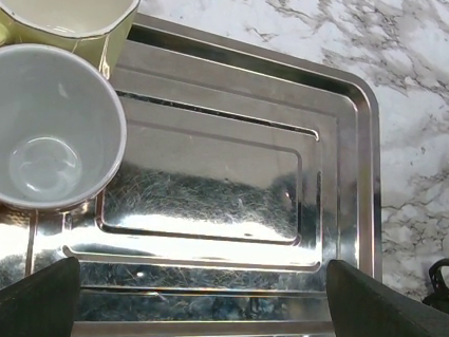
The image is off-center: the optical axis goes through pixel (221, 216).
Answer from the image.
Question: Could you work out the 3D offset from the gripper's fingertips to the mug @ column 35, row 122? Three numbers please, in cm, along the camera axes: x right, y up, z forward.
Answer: [-11.3, 8.0, 11.7]

